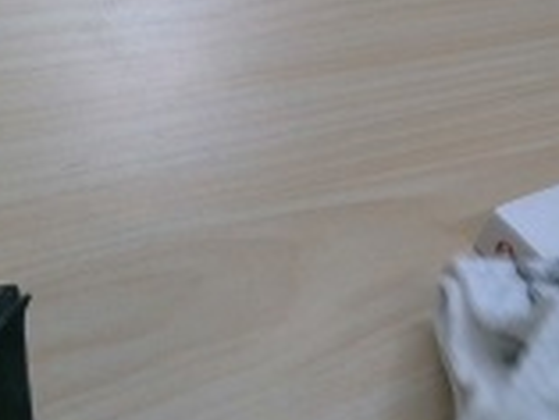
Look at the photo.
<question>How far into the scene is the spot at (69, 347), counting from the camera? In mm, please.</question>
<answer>roughly 174 mm</answer>
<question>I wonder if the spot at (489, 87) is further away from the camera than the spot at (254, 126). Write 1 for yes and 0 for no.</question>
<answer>1</answer>
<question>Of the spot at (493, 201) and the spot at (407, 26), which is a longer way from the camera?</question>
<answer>the spot at (407, 26)</answer>
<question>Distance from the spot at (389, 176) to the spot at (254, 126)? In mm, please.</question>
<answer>roughly 44 mm</answer>
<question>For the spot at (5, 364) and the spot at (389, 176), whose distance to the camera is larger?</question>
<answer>the spot at (389, 176)</answer>
